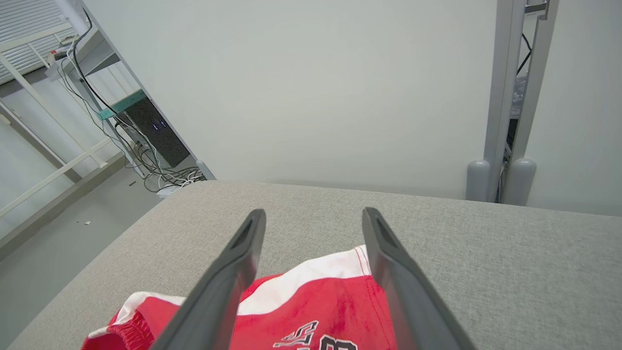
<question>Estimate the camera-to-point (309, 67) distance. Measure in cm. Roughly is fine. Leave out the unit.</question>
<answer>52</answer>
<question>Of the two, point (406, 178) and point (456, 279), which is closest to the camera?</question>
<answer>point (456, 279)</answer>
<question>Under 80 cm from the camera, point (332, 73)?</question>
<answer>yes</answer>
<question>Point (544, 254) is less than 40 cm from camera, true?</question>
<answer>yes</answer>
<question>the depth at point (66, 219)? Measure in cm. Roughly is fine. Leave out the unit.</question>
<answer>146</answer>
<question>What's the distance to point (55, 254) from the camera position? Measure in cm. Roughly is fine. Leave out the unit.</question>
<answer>117</answer>
